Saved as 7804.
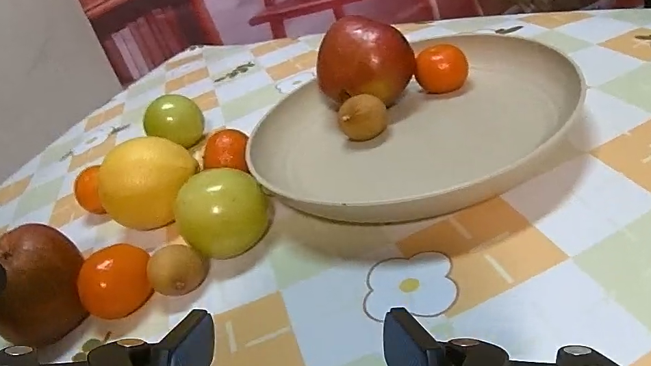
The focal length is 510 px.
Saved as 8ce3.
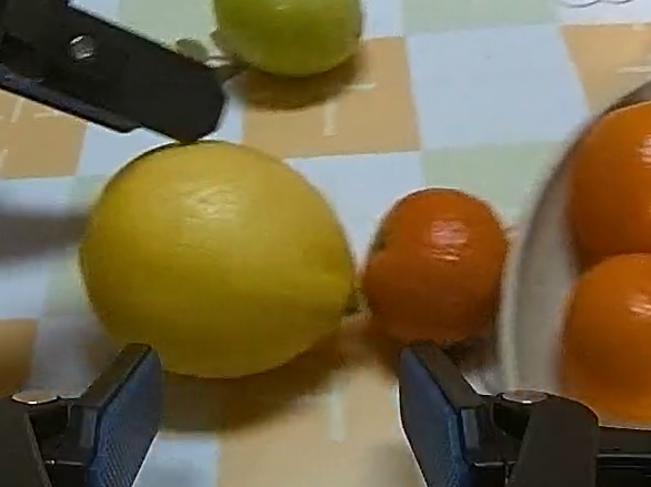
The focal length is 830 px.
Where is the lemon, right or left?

Left.

